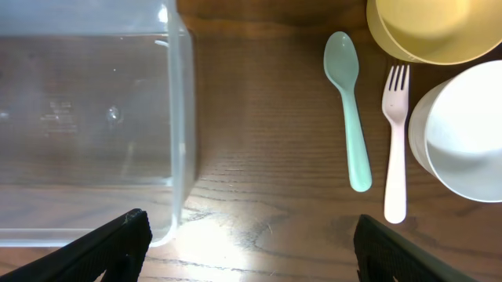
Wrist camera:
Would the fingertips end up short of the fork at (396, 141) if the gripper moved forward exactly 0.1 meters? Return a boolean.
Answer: true
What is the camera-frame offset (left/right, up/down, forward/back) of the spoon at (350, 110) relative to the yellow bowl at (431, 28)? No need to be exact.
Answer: left by 0.08 meters, then down by 0.08 meters, then forward by 0.01 meters
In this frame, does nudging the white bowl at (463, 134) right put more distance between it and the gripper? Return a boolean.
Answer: true
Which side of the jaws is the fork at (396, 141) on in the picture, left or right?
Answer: right
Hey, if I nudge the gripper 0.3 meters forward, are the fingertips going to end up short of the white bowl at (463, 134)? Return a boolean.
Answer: false
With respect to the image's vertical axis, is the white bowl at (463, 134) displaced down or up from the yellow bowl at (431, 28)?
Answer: down
